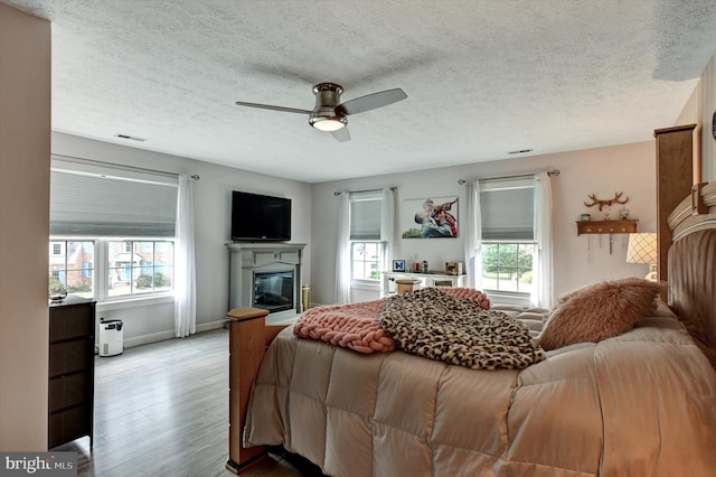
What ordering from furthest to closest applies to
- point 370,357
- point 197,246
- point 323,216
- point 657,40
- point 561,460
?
1. point 323,216
2. point 197,246
3. point 657,40
4. point 370,357
5. point 561,460

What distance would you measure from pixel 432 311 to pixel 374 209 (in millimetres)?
4358

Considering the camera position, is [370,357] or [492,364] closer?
[492,364]

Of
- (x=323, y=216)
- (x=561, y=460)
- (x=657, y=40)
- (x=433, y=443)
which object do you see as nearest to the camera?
(x=561, y=460)

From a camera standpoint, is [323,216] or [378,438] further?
[323,216]

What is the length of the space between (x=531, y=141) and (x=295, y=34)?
319 centimetres

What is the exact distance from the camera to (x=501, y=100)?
289 centimetres

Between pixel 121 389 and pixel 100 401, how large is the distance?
0.25 m

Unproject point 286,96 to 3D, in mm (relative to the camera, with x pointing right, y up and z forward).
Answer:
(-568, 1132, 2834)

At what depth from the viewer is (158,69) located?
241 cm

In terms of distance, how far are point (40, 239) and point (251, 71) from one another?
5.16ft

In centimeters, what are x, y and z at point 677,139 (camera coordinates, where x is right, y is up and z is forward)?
(216, 67, 240)

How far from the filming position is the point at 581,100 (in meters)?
2.88

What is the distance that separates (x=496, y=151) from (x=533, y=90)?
1.96m

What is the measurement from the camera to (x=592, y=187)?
4469 millimetres

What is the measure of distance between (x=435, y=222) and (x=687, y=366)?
4.60 meters

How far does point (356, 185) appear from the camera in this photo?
652 cm

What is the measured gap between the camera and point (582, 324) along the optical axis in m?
1.59

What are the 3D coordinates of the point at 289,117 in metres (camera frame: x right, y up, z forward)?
(-0.64, 1.13, 3.29)

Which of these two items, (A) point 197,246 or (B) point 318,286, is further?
(B) point 318,286

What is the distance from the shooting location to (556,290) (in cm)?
466

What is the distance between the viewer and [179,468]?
2049 mm

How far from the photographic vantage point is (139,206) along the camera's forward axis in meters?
4.52
